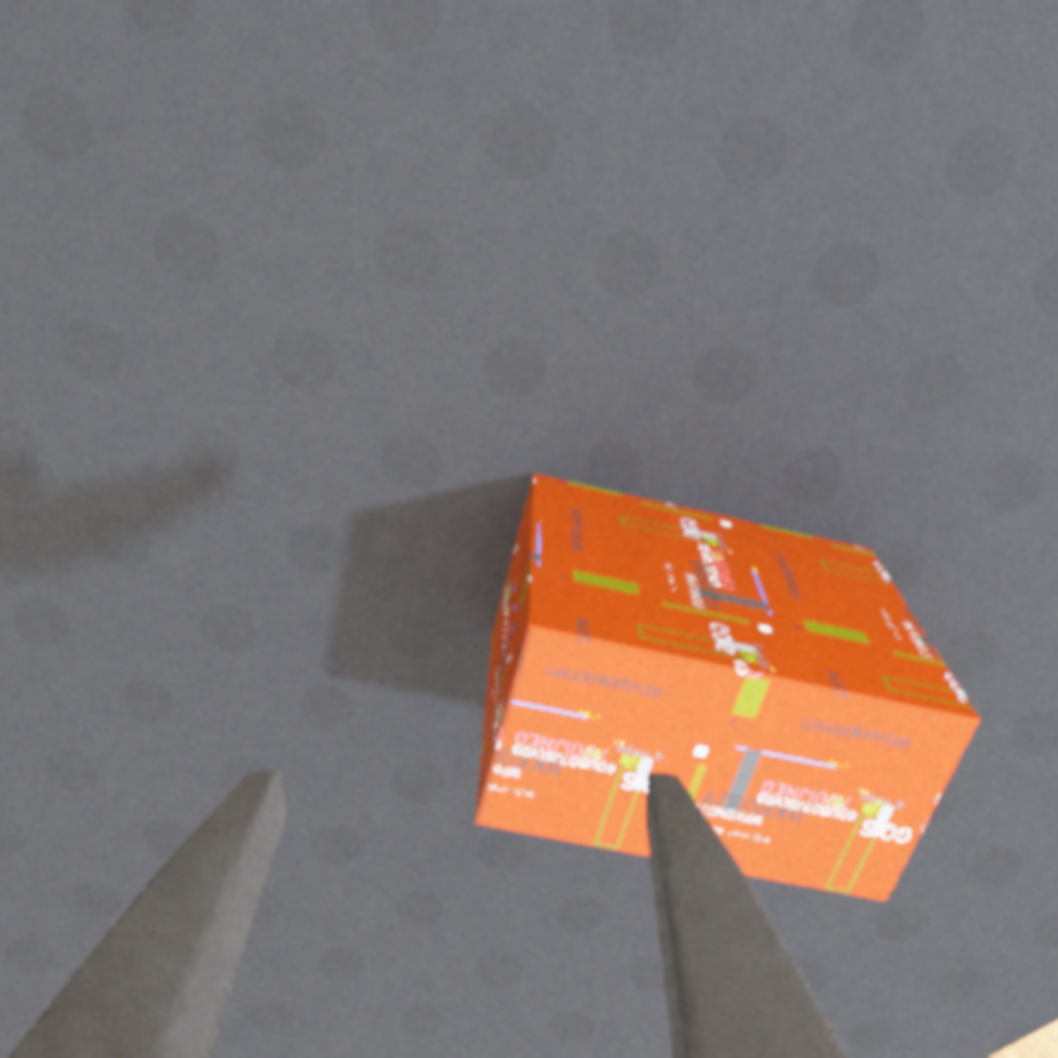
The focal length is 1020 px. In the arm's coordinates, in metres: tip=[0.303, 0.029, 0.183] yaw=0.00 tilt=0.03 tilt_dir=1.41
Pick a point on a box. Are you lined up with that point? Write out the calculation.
Box: at (713, 691)
Where the gripper would land: (507, 394)
Gap right in the image ≈ 0.043 m
Gap up in the image ≈ -0.036 m
Image right, in the arm's axes = (cos(yaw), sin(yaw)) = (cos(0.00), sin(0.00)) = (1.000, 0.000)
Image up, in the arm's axes = (-sin(yaw), cos(yaw)) = (0.000, 1.000)
Move = gap right × image right + gap up × image up = 0.043 × (1.000, 0.000) + (-0.036) × (0.000, 1.000) = (0.043, -0.036) m
Target = tip + move = (0.303, 0.029) + (0.043, -0.036) = (0.346, -0.007) m
Length of the move = √(0.043² + (-0.036)²) = 0.056 m
Lined up (within 0.02 m)? 0.056 ≥ 0.02, so no
